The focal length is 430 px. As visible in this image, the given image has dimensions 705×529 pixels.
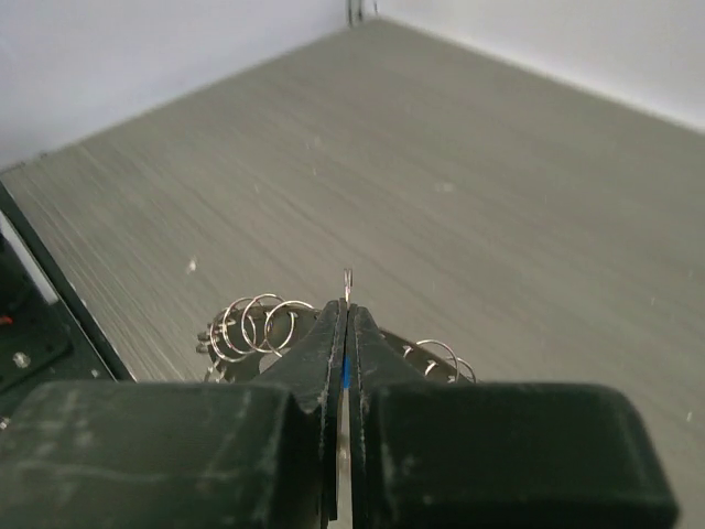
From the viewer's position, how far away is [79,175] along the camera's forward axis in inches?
20.85

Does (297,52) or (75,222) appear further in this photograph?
(297,52)

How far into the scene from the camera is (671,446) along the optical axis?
0.03 m

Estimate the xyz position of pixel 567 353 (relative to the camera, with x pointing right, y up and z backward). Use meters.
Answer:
(0.178, -0.074, -0.356)

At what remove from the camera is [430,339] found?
0.36 m

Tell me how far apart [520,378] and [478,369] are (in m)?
0.03

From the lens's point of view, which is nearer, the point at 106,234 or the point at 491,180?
the point at 106,234

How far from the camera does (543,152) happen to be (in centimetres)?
53.5

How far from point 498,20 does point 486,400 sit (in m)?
0.81

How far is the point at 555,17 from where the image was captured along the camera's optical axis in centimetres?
63.7

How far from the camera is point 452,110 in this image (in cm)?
60.4

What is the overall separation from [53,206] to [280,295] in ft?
1.01

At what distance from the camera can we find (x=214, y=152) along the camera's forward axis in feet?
1.81

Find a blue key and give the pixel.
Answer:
[345, 376]

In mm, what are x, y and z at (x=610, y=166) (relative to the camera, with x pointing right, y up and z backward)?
(309, 117, -514)

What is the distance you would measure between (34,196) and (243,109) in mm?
286

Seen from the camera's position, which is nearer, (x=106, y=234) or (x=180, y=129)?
(x=106, y=234)

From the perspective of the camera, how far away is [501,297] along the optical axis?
0.40 meters
